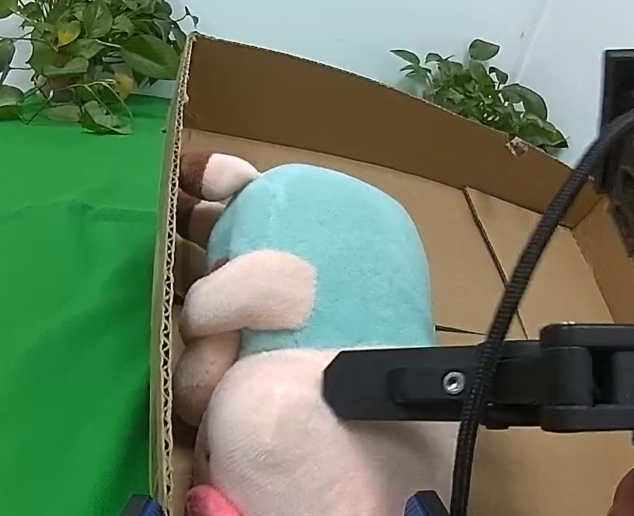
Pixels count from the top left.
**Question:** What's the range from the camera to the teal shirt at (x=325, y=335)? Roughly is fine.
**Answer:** In this image, the depth of the teal shirt at (x=325, y=335) is roughly 140 mm.

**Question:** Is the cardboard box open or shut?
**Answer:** Open at the top

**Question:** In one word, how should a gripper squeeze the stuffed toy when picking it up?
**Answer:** Gently

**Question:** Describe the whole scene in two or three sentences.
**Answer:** A pale pink and teal plush toy lies in a cardboard box, with a black mechanical arm and a cable in front of it. Bright green material covers the area to the left of the box. Leafy green plants stand in the background against a pale wall.

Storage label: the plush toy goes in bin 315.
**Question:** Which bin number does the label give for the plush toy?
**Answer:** The label says the plush toy goes in bin 315.

